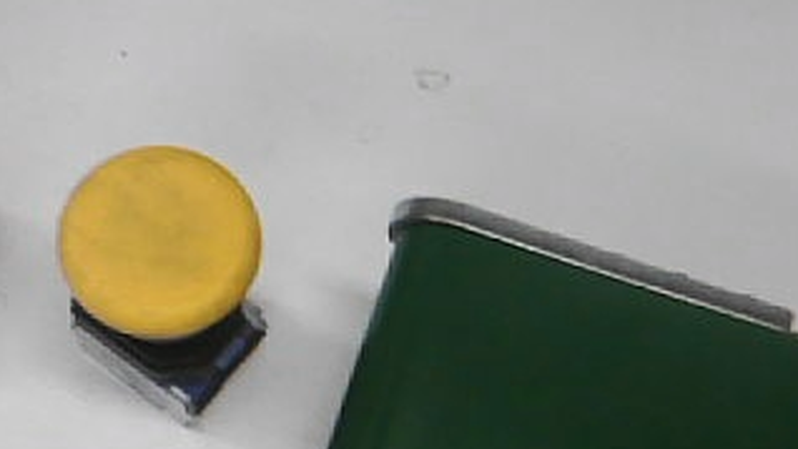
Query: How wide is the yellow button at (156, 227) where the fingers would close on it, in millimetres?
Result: 37 mm
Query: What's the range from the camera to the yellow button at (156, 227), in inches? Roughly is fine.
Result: 9 in
